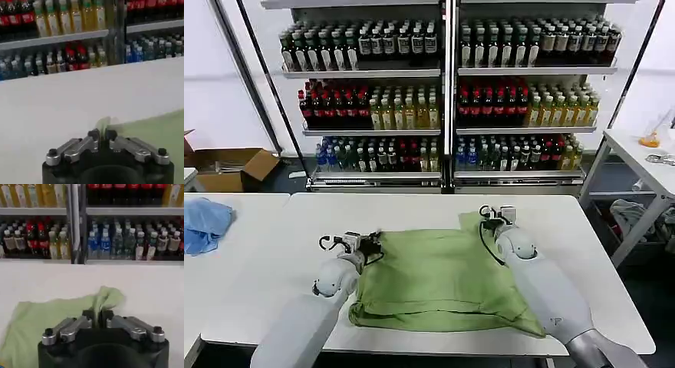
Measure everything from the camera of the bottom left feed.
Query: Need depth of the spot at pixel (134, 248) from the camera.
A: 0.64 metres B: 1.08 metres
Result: B: 1.08 metres
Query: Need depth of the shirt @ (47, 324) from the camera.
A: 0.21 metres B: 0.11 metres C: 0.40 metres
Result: A: 0.21 metres
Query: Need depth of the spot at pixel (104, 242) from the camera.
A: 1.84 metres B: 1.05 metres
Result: B: 1.05 metres
